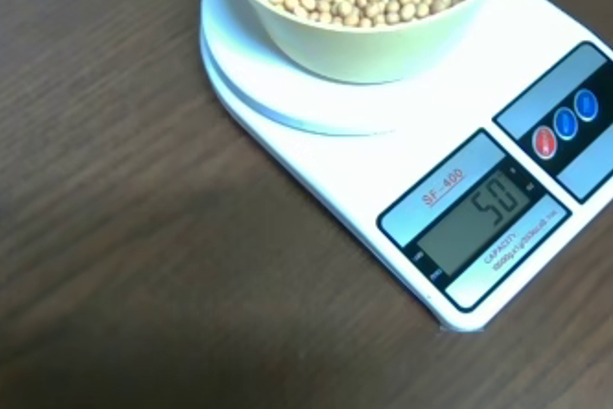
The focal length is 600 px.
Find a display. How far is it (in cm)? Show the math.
Location: (474, 223)
Edge pixels: (458, 205), (490, 240)
Size in the image = sqrt((490 - 458)**2 + (240 - 205)**2) = 47 px
True size ~ 2.0 cm
Depth = focal length * true size / size in the image = 600 * 2.0 / 47 = 25.5 cm
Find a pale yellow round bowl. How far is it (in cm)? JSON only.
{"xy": [380, 54], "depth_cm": 22.4}
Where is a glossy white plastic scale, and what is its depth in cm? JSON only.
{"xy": [359, 137], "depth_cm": 26.0}
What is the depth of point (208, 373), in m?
0.25
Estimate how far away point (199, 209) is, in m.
0.27
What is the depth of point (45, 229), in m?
0.27
